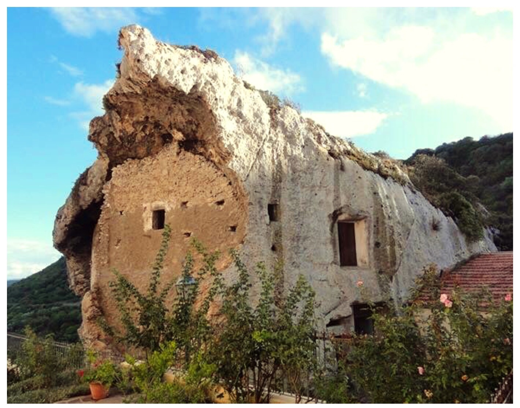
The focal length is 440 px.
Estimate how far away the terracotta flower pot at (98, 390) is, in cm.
710.2
